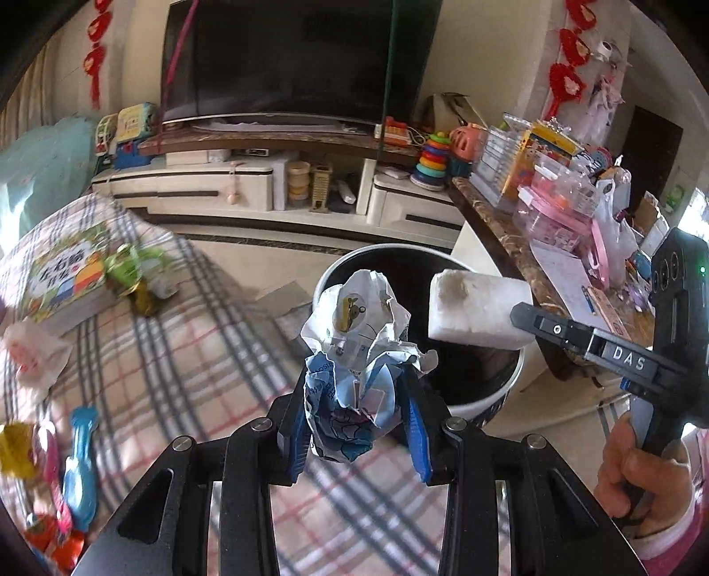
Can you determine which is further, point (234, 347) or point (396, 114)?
point (396, 114)

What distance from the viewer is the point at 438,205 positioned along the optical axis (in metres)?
1.04

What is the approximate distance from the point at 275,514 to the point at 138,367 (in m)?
0.16

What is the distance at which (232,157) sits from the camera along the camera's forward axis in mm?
987

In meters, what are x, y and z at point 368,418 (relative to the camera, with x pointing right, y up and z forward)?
(0.003, -0.042, 0.095)

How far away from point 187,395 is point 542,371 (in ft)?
2.05

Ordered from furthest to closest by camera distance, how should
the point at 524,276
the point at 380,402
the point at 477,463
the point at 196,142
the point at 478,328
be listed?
1. the point at 196,142
2. the point at 524,276
3. the point at 478,328
4. the point at 380,402
5. the point at 477,463

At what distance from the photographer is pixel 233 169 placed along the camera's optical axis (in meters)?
0.93

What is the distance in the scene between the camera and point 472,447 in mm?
64

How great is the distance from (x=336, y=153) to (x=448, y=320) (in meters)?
0.98

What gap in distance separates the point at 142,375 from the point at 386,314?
204 mm

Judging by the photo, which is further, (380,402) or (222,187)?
(222,187)

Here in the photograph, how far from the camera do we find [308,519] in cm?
13.0

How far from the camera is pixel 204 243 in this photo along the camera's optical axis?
3.494 ft

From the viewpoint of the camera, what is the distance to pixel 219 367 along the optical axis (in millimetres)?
191

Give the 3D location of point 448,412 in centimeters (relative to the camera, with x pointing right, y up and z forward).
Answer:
(3.0, -3.7, 8.5)

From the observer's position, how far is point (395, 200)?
1.04 metres
